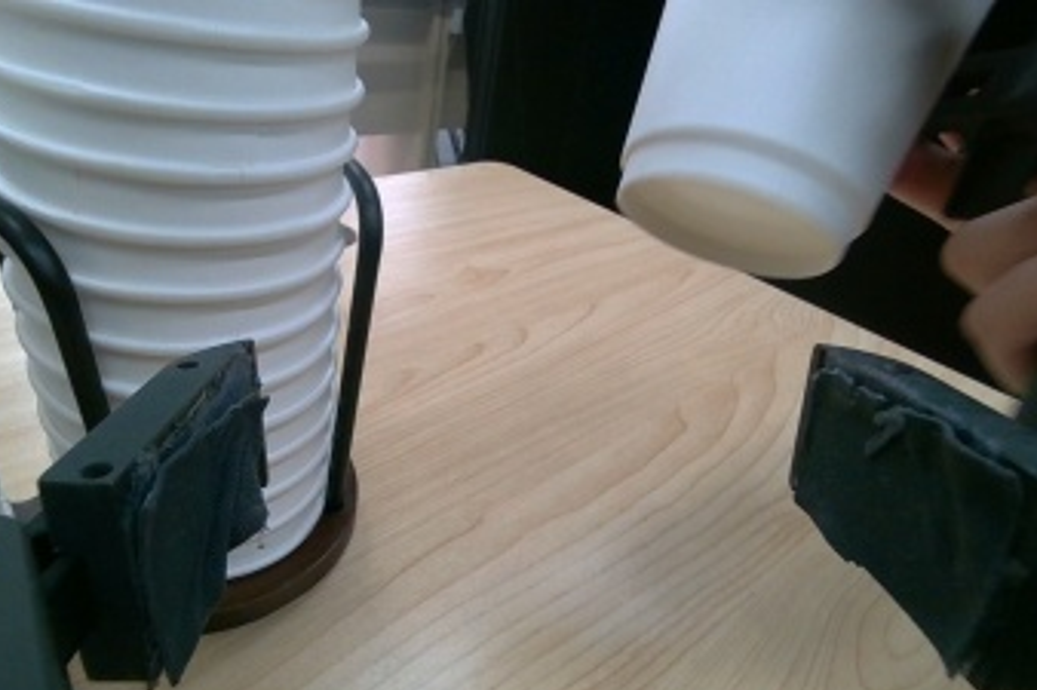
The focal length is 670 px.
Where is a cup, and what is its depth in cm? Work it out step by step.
Pixel: (790, 87)
Edges: (649, 72), (905, 147)
Size in the image = √((905 - 649)² + (147 - 72)²) = 267 px
Real size ≈ 6.2 cm
Depth = focal length × real size / size in the image = 670 × 6.2 / 267 = 15.6 cm
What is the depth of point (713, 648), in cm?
22.3
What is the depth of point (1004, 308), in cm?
16.2
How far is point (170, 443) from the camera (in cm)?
7.6
